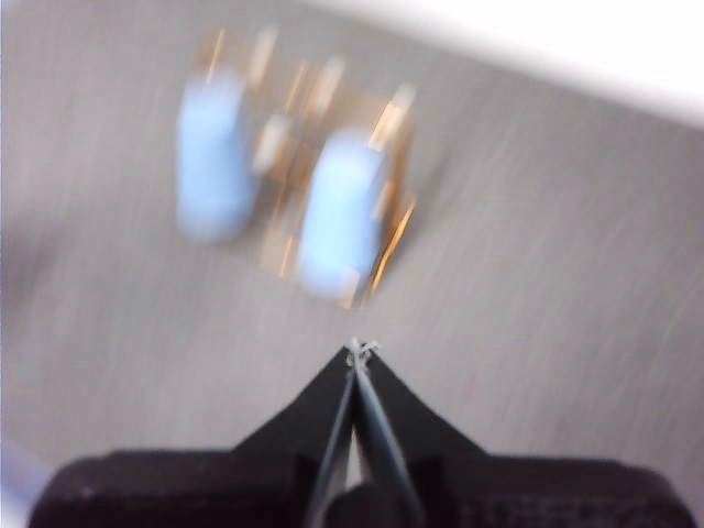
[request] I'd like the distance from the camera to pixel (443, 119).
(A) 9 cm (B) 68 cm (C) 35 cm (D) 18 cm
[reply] B
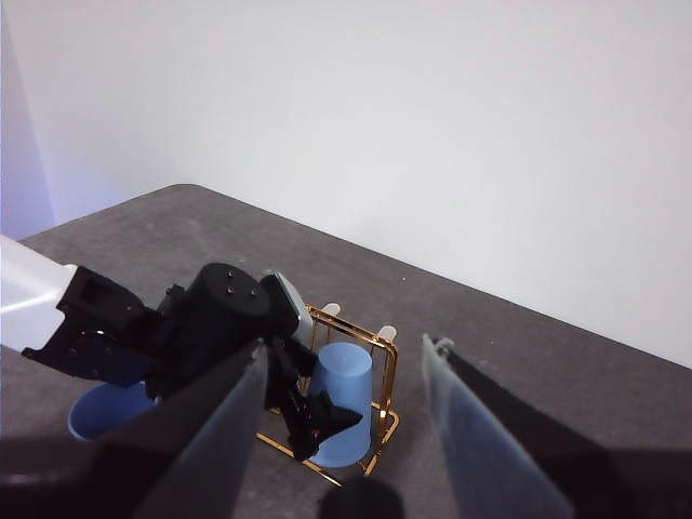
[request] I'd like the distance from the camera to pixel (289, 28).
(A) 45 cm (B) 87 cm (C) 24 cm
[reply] B
